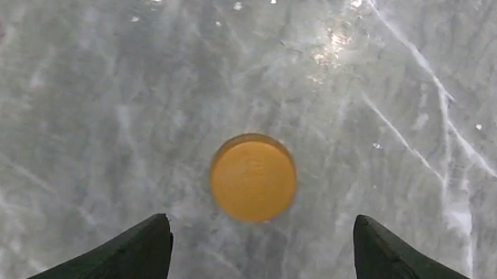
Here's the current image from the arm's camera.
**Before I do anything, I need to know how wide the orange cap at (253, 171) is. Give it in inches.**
1.5 inches

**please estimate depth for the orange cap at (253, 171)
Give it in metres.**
0.197 metres

